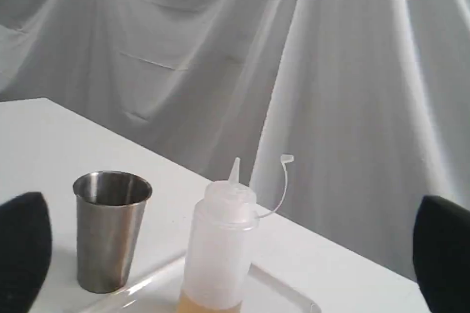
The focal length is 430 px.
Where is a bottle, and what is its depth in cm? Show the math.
Position in the image: (222, 239)
Edges: (190, 232), (252, 255)
Size in the image = sqrt((252 - 190)**2 + (255 - 232)**2) = 66 px
Actual size ~ 7.0 cm
Depth = focal length * actual size / size in the image = 430 * 7.0 / 66 = 45.6 cm
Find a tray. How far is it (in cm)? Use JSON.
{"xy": [144, 301], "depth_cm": 52.4}
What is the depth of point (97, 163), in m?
0.847
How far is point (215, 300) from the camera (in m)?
0.446
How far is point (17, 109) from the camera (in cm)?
102.3
